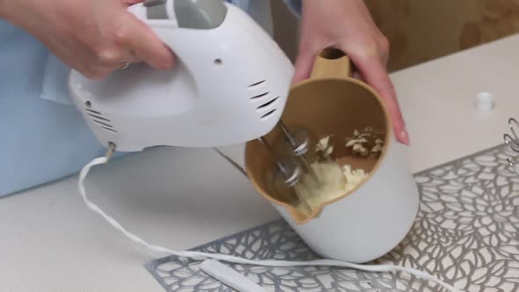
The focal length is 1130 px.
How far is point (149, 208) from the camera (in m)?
1.107
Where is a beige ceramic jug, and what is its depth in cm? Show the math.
Pixel: (372, 197)
Edges: (316, 58), (369, 260)
Span in the image = sqrt((369 - 316)**2 + (260 - 58)**2) = 209 px
Actual span ~ 18.0 cm
Depth = focal length * actual span / span in the image = 1130 * 18.0 / 209 = 97.3 cm
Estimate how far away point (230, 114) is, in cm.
91.5
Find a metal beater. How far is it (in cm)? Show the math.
Pixel: (293, 162)
Edges: (281, 120), (307, 211)
Span in the image = sqrt((307 - 281)**2 + (211 - 120)**2) = 95 px
Actual span ~ 8.3 cm
Depth = focal length * actual span / span in the image = 1130 * 8.3 / 95 = 98.7 cm
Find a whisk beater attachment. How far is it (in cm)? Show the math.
Pixel: (287, 175)
Edges: (262, 137), (308, 211)
Span in the image = sqrt((308 - 262)**2 + (211 - 137)**2) = 87 px
Actual span ~ 7.7 cm
Depth = focal length * actual span / span in the image = 1130 * 7.7 / 87 = 100.0 cm
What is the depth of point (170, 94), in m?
0.939
